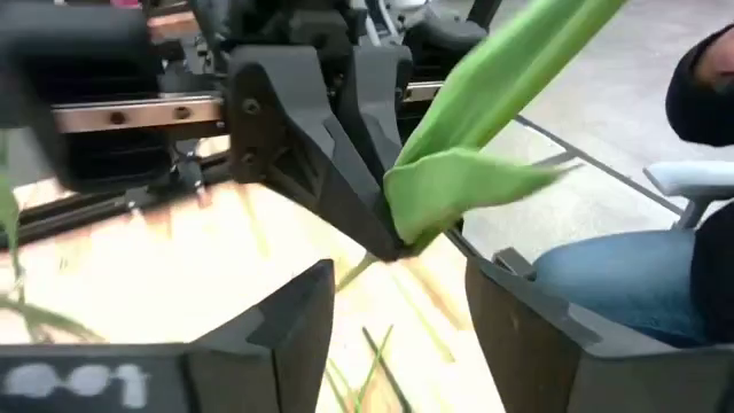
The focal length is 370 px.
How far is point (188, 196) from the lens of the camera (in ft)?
2.13

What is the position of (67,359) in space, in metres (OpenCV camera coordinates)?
(-0.029, 0.014, 0.035)

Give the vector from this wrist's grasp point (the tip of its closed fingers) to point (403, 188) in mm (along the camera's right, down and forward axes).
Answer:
(0, -26, 6)

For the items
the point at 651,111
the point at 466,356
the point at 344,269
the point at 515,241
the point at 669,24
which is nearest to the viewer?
the point at 466,356

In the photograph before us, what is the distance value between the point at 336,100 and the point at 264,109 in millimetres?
36

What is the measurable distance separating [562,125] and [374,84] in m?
2.68

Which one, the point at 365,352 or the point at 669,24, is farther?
the point at 669,24

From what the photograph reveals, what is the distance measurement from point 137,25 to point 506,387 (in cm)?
14.3

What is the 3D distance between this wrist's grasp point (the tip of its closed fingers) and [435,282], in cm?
39.3

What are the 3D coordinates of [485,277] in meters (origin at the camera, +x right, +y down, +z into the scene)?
(0.028, 0.016, 0.090)

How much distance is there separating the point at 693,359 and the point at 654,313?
800mm

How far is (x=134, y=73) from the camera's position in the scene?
0.12 m

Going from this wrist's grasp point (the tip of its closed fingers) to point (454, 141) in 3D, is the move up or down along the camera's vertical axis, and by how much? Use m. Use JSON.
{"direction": "up", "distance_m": 0.040}

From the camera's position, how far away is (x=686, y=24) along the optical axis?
11.993 feet

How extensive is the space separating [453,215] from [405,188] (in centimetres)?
1.8

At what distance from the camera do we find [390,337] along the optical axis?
43.2 cm

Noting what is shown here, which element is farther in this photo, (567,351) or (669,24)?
(669,24)

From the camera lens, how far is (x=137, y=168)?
142 mm

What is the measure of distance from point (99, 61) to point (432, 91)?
14.0 cm

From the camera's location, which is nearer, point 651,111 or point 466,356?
point 466,356

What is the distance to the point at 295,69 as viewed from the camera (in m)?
0.13

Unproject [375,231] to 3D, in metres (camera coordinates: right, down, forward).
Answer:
(0.002, 0.007, 0.124)

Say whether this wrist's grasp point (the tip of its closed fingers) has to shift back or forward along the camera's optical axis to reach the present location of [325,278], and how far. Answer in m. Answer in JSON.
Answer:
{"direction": "back", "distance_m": 0.020}

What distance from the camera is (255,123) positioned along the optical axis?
0.14 metres

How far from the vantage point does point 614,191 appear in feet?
6.41

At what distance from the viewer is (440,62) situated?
0.19 metres

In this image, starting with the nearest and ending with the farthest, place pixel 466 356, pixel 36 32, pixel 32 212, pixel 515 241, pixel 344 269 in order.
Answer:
pixel 36 32
pixel 466 356
pixel 344 269
pixel 32 212
pixel 515 241
